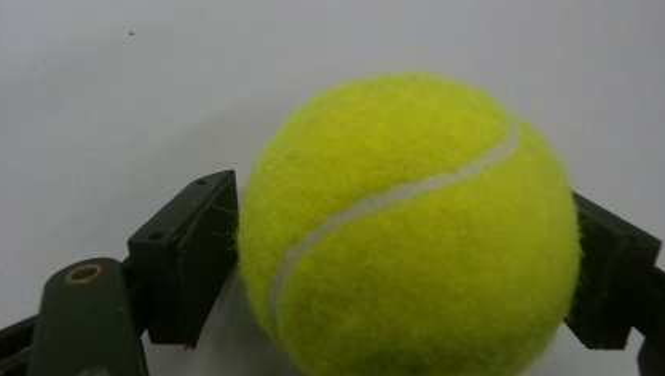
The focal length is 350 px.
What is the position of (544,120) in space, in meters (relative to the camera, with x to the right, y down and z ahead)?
(0.083, -0.027, 0.134)

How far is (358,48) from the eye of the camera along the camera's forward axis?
0.131 meters

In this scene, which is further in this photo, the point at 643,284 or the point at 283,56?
the point at 283,56

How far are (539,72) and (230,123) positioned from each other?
0.408 ft

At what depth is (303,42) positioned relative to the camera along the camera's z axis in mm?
128

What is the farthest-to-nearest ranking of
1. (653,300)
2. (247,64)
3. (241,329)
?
(247,64)
(241,329)
(653,300)

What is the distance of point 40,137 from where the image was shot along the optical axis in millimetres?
104

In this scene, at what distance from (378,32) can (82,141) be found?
0.359ft

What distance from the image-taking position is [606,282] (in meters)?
0.067

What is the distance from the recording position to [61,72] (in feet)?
0.365

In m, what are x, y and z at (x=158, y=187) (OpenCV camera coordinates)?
(-0.053, 0.000, 0.105)

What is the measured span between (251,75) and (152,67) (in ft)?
0.107

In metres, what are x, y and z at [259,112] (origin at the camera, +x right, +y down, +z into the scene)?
(-0.025, -0.026, 0.117)

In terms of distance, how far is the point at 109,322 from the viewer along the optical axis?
0.172 feet

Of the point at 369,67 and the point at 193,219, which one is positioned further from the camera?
the point at 369,67

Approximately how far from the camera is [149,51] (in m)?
0.118

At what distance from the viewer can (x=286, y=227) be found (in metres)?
0.056

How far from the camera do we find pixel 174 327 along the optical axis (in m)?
0.069

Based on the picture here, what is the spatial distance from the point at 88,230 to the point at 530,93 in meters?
0.161

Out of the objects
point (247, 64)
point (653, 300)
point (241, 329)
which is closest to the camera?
point (653, 300)

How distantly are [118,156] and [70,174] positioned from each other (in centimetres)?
1.4

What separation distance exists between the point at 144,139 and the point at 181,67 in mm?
28
